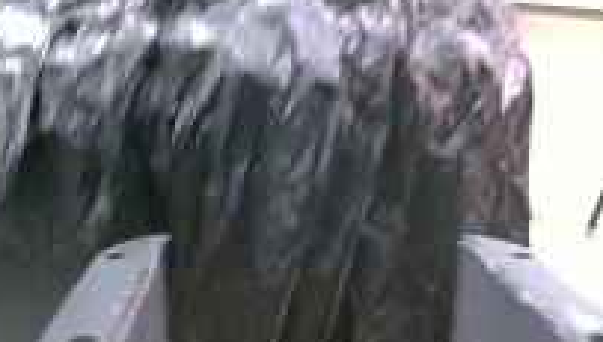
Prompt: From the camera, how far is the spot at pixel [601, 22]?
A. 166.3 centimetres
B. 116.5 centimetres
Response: A

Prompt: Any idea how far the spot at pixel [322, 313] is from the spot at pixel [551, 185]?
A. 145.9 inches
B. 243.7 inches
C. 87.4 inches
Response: C

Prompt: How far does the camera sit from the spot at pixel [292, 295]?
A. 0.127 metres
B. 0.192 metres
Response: A

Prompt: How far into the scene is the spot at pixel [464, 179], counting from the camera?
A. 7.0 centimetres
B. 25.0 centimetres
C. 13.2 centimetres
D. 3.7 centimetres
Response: C

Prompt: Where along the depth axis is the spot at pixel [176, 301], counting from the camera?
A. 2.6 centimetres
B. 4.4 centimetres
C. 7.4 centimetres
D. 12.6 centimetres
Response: D

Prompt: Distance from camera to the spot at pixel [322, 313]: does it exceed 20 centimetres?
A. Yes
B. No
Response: B

